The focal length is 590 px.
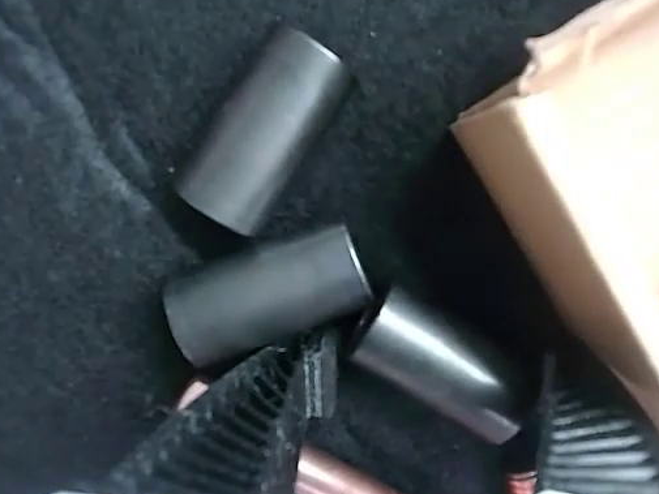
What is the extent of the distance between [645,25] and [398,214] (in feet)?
0.178

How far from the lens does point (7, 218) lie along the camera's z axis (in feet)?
0.353

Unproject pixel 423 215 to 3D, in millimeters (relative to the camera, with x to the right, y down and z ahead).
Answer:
(18, -6, 109)

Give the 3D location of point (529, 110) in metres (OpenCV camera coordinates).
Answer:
(0.025, -0.017, 0.073)

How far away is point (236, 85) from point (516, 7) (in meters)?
0.050

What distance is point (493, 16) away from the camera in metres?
0.101

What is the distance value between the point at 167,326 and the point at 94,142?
1.38 inches

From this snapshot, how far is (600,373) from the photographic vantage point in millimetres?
102

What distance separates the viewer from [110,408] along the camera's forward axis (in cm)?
11.5

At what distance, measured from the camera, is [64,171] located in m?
0.106

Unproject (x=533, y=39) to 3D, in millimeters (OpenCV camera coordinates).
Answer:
(36, -36, 102)

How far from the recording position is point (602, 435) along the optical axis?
91 millimetres

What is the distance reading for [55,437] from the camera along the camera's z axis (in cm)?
11.6

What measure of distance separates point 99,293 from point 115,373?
0.61 inches

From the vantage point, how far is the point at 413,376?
0.106 meters

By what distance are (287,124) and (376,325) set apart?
38 mm

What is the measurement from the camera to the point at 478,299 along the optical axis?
112 millimetres
